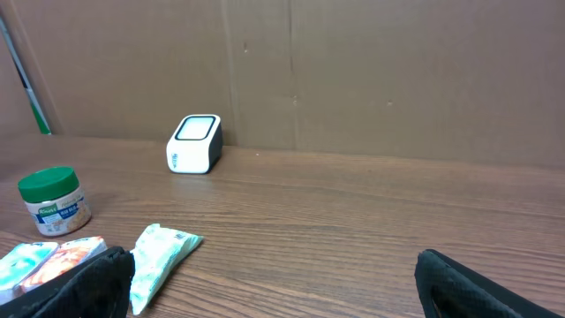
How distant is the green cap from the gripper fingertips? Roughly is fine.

0.43 metres.

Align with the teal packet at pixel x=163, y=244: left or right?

Left.

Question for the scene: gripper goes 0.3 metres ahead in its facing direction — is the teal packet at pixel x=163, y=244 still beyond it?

No.

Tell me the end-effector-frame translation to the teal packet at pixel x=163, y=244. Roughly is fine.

Left 0.14 metres, then down 0.17 metres, then forward 0.20 metres.

